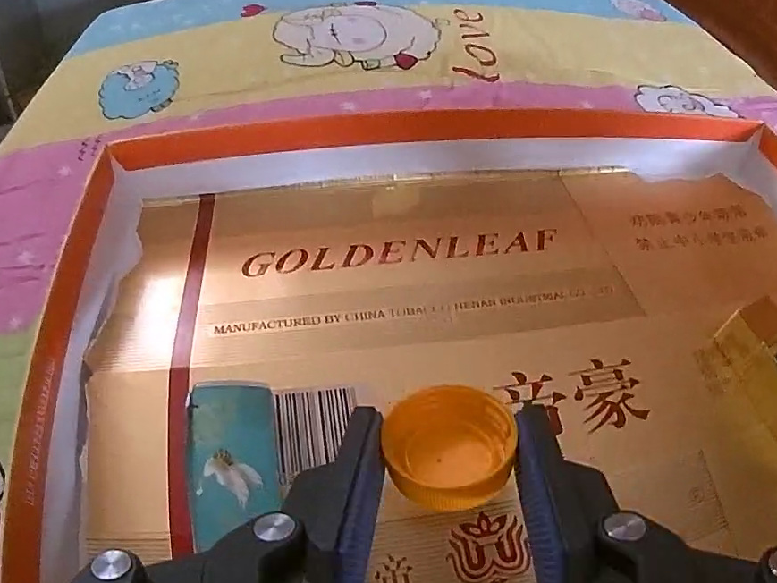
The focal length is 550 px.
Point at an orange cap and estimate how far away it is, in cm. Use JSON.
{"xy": [449, 440], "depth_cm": 11.9}
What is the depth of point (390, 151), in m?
0.21
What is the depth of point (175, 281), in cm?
17.4
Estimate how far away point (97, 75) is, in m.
0.28
